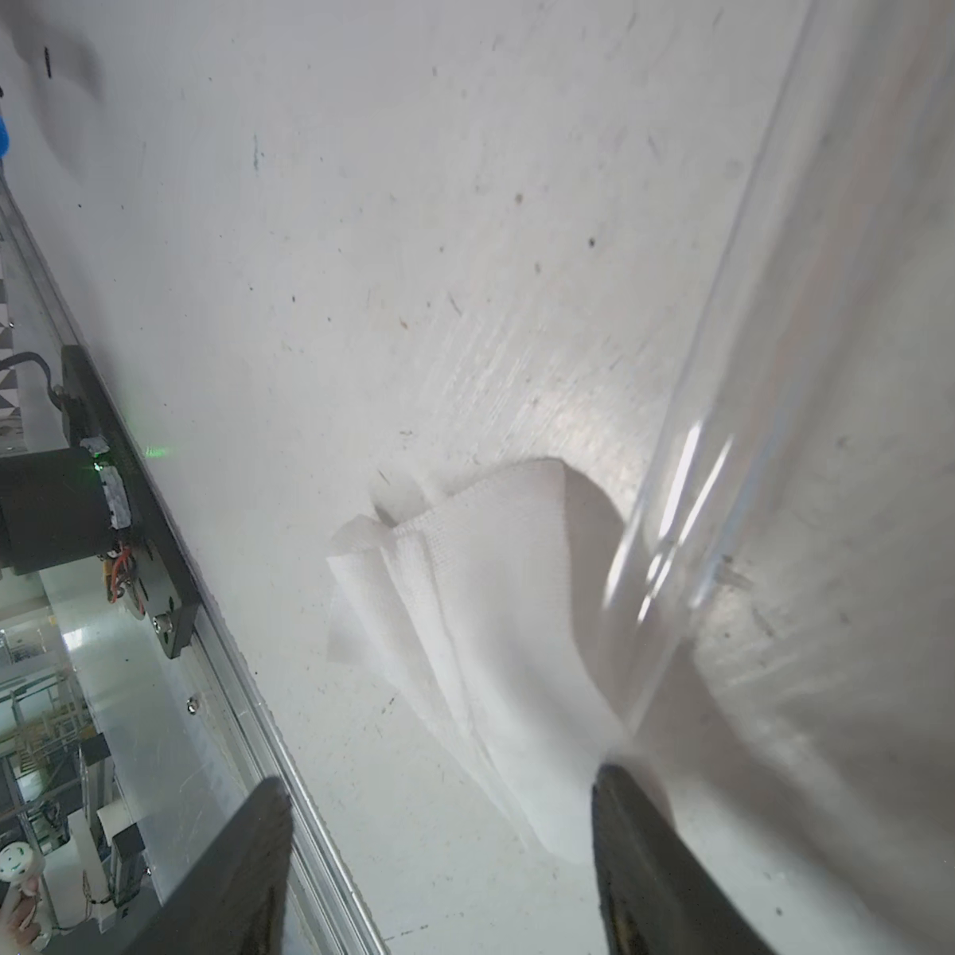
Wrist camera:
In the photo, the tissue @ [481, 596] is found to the right of the gripper.
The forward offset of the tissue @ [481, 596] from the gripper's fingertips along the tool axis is 3.5 centimeters.
